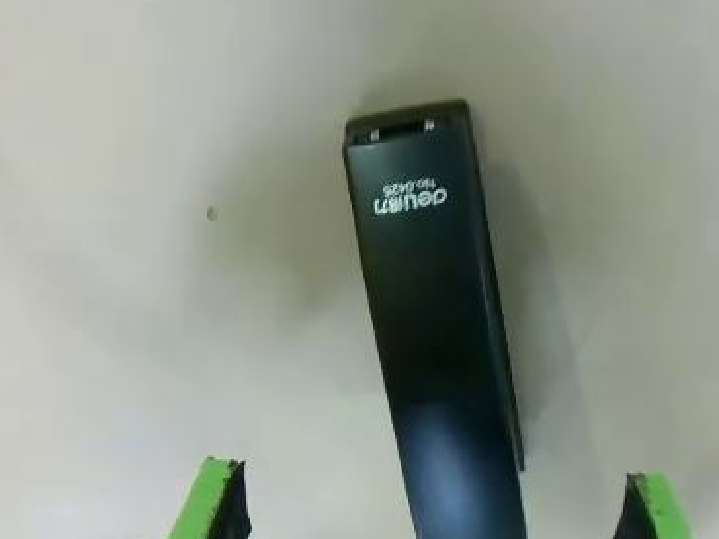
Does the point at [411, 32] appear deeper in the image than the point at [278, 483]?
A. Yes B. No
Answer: B.
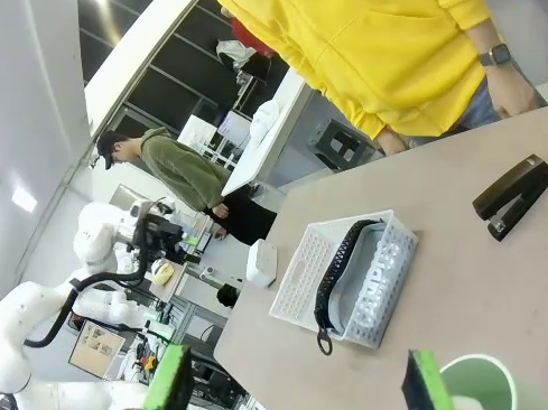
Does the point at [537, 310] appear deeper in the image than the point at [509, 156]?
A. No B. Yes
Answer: A.
